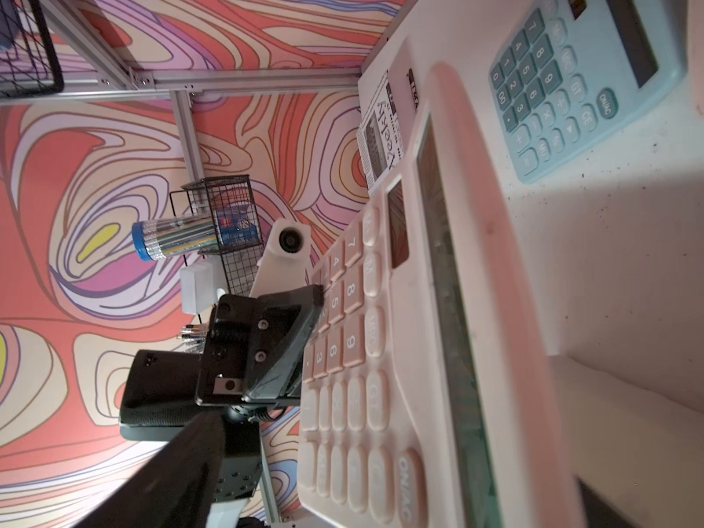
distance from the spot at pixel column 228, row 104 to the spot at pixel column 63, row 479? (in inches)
Close to 32.6 inches.
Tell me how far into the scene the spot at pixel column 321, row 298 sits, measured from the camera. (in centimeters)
Looks like 17.3 centimeters.
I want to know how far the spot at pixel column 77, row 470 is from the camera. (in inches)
Roughly 25.6 inches from the viewpoint.
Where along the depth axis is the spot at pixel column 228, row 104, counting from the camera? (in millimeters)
That's 639 millimeters.
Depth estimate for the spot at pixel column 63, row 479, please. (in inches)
The spot at pixel column 63, row 479 sits about 25.4 inches away.
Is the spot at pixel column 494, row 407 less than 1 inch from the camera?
no
